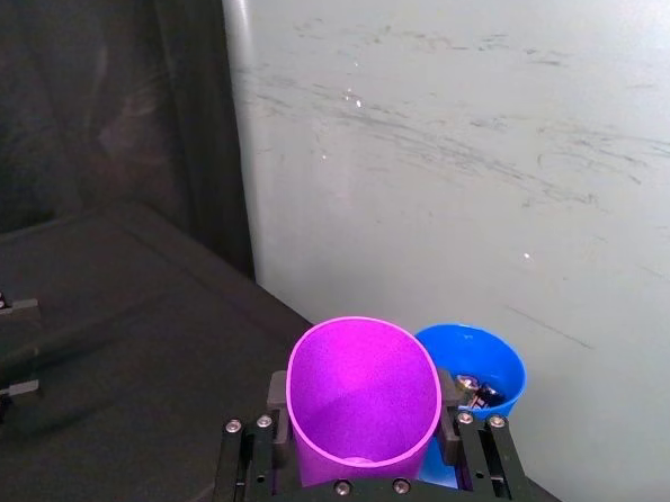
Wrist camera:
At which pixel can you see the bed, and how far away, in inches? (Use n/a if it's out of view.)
n/a
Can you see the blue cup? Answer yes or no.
Yes.
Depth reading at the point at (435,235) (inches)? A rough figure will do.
27
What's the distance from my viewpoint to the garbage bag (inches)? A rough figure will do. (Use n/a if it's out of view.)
n/a
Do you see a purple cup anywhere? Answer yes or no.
Yes.
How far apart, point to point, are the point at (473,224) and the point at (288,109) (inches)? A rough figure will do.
17
